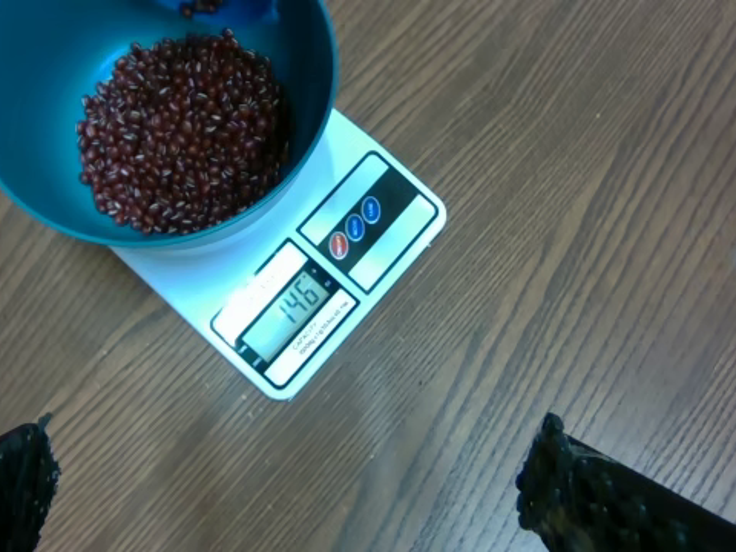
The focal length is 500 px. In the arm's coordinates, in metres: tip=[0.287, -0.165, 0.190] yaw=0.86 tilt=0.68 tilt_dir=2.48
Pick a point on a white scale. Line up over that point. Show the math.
White scale: at (273, 289)
Spot straight below the gripper: (307, 412)
Offset right in the picture ≈ -0.019 m
Offset up in the picture ≈ 0.068 m
Picture right, in the arm's axes = (cos(yaw), sin(yaw)) = (cos(0.86), sin(0.86)) = (0.652, 0.758)
Picture up, in the arm's axes = (-sin(yaw), cos(yaw)) = (-0.758, 0.652)
Move = offset right * picture right + offset up * picture up = -0.019 * (0.652, 0.758) + 0.068 * (-0.758, 0.652) = (-0.064, 0.030) m
Goal = tip + move = (0.287, -0.165) + (-0.064, 0.030) = (0.223, -0.135) m
Length of the move = sqrt((-0.064)^2 + 0.030^2) = 0.071 m
Lined up before the move (within 0.02 m)? 0.071 >= 0.02, so no
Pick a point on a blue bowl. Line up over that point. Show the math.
Blue bowl: at (48, 43)
Spot straight below the gripper: (307, 412)
Offset right in the picture ≈ -0.134 m
Offset up in the picture ≈ 0.187 m
Picture right, in the arm's axes = (cos(yaw), sin(yaw)) = (cos(0.86), sin(0.86)) = (0.652, 0.758)
Picture up, in the arm's axes = (-sin(yaw), cos(yaw)) = (-0.758, 0.652)
Move = offset right * picture right + offset up * picture up = -0.134 * (0.652, 0.758) + 0.187 * (-0.758, 0.652) = (-0.229, 0.020) m
Goal = tip + move = (0.287, -0.165) + (-0.229, 0.020) = (0.058, -0.145) m
Length of the move = sqrt((-0.229)^2 + 0.020^2) = 0.230 m
Lined up before the move (within 0.02 m)? 0.230 >= 0.02, so no
